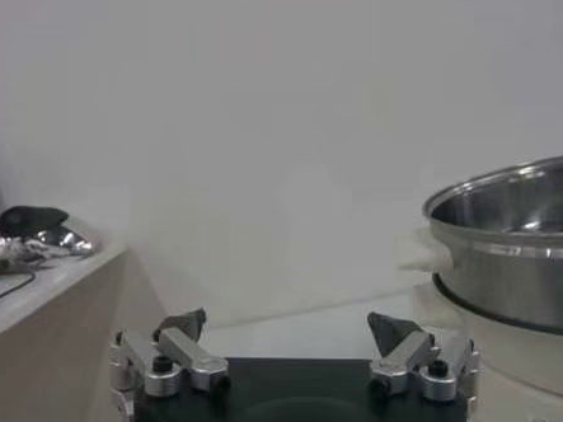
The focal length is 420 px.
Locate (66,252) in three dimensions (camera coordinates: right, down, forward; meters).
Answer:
(-0.350, 0.067, 0.670)

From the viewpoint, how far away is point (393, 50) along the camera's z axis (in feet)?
2.240

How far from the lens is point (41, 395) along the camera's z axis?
0.821 metres

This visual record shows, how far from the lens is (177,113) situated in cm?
72.4

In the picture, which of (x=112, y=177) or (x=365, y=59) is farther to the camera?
(x=112, y=177)

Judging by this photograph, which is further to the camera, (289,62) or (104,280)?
(104,280)

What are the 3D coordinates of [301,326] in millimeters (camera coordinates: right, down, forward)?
(36, 206, 748)

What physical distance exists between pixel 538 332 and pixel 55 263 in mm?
645

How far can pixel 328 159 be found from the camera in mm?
716

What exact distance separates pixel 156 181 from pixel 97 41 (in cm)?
25.8

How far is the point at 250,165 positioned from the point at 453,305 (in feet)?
1.476

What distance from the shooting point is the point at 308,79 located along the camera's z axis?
0.700m

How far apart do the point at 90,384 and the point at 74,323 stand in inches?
5.15

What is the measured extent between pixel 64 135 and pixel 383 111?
0.560 m

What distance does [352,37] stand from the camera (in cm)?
68.5

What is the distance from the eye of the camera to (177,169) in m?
0.739

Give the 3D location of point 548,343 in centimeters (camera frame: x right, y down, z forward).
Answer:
(18.3, 9.1, 28.9)

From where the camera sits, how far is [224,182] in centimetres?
73.6

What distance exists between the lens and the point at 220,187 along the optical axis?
0.738 metres

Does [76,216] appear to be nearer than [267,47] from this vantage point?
No

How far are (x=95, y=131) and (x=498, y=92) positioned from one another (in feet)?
2.233
